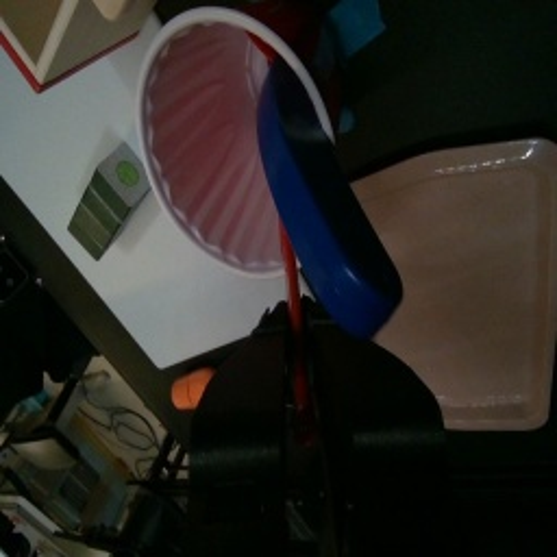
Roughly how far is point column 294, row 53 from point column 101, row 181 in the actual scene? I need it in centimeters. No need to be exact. 23 centimeters
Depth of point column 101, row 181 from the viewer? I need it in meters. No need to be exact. 0.30 meters
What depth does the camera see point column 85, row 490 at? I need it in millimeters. 2327 millimeters
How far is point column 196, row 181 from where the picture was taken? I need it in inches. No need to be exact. 8 inches
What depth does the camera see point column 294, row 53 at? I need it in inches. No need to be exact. 5 inches
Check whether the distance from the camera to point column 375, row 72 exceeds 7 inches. yes
